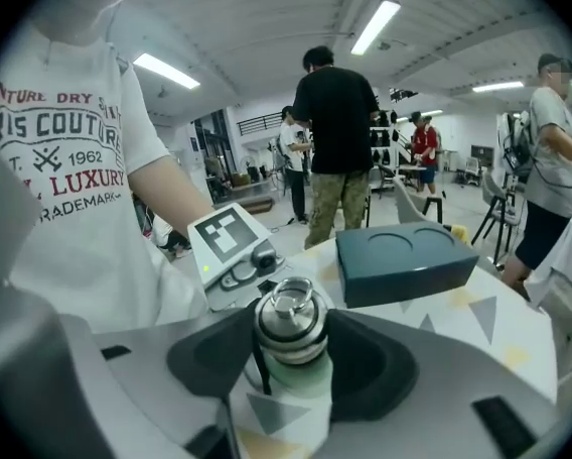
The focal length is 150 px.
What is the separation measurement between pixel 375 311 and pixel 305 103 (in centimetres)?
115.0

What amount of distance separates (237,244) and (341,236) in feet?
0.680

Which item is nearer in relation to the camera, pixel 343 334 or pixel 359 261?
pixel 343 334

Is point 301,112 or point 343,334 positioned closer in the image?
point 343,334

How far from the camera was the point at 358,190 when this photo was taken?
1011 millimetres

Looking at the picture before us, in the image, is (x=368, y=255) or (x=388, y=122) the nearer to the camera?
(x=368, y=255)

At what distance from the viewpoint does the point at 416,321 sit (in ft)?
0.514

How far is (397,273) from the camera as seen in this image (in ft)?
0.571

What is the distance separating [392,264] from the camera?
189 mm

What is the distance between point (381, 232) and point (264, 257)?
23.9 centimetres

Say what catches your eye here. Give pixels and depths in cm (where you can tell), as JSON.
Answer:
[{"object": "dark teal box", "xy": [402, 262], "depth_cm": 18.7}, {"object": "lid", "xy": [289, 323], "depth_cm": 8.3}, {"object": "thin black strap", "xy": [262, 371]}]

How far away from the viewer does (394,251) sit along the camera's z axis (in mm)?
213

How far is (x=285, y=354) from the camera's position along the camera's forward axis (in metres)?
0.077

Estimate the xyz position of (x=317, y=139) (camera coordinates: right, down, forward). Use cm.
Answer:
(21.0, -61.4, 93.6)

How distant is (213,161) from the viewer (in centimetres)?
491.6

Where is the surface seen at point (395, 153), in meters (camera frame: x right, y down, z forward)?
(2.422, -1.722, 2.727)

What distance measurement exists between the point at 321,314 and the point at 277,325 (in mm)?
29

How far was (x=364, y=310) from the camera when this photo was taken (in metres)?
0.206
